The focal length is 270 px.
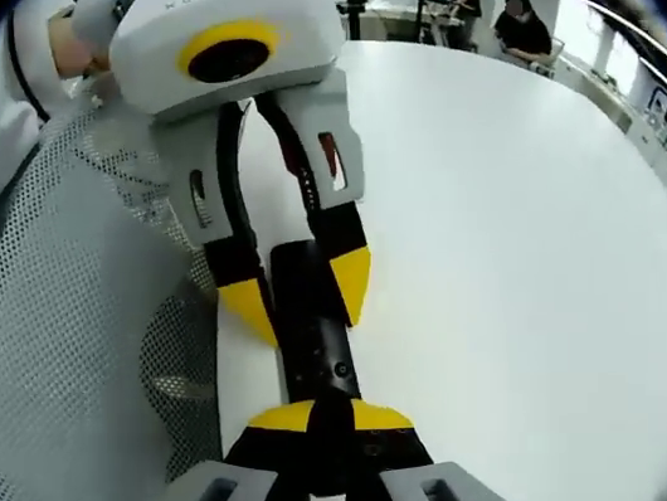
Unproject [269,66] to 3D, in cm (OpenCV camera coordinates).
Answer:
(-2.0, -6.1, 6.9)

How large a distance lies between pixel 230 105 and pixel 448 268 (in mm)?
165

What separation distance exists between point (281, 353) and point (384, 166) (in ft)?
0.59

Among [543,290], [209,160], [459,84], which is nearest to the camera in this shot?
[209,160]

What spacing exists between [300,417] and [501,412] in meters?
0.13

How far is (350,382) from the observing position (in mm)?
132

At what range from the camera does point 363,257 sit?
13.4 centimetres

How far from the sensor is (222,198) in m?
0.11

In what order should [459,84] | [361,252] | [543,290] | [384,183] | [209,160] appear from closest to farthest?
[209,160] → [361,252] → [543,290] → [384,183] → [459,84]

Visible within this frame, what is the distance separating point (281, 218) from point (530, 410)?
23.1 centimetres

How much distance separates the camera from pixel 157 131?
0.09m

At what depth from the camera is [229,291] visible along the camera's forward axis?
0.424ft

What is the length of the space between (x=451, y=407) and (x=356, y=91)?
0.38 m

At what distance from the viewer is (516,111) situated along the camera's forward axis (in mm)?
318

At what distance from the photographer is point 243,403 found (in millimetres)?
131

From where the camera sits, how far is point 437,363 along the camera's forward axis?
0.14m

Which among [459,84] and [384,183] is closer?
[384,183]

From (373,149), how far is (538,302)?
20.1 cm

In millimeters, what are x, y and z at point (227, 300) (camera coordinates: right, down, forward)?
(-56, 26, 130)

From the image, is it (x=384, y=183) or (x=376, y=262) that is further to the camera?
(x=384, y=183)

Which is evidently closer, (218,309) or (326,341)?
(326,341)

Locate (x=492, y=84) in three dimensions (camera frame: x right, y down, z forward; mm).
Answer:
(315, -337, 380)

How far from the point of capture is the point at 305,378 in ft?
0.43
